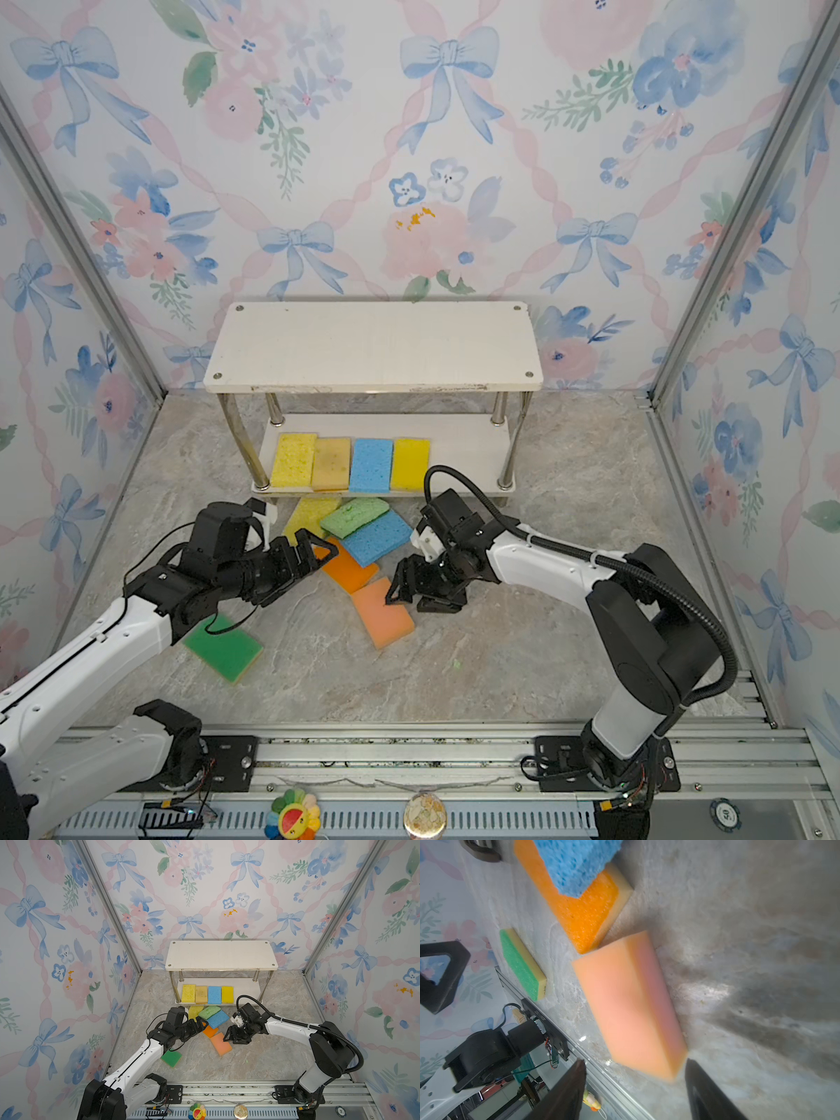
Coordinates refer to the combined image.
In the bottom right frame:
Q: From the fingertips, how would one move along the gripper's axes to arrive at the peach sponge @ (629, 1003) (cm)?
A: left by 0.3 centimetres / up by 2.3 centimetres / forward by 3.1 centimetres
